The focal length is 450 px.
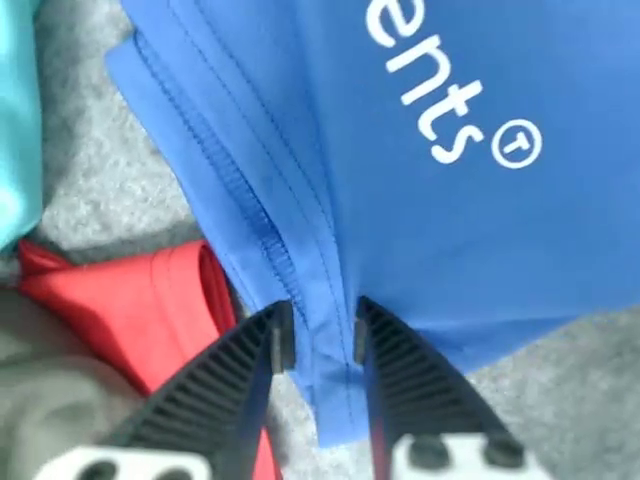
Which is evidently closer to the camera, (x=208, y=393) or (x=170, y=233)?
(x=208, y=393)

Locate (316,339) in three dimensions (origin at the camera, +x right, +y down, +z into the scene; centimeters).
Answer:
(0.2, 3.1, 13.7)

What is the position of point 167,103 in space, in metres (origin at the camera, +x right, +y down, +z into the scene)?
(-0.037, -0.034, 0.117)

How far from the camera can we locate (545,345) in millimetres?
150

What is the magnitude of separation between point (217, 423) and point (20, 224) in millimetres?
74

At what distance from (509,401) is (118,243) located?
0.466 feet

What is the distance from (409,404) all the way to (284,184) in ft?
0.215

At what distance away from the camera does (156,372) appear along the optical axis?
124 mm

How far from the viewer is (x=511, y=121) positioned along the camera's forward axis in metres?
0.120

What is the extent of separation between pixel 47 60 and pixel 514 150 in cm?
13.1

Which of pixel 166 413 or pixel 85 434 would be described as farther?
pixel 85 434

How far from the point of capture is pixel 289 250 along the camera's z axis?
0.425 feet

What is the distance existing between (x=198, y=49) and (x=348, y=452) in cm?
13.5

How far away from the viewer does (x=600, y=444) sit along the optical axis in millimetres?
166

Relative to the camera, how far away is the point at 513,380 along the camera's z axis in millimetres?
156

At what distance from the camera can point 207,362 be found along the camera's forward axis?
0.317 ft

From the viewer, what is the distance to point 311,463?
160 mm

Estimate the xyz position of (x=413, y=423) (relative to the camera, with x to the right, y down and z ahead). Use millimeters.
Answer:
(18, 33, 81)

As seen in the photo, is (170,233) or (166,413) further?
(170,233)

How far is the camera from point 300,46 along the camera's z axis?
0.111 meters

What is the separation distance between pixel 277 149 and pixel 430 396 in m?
0.071
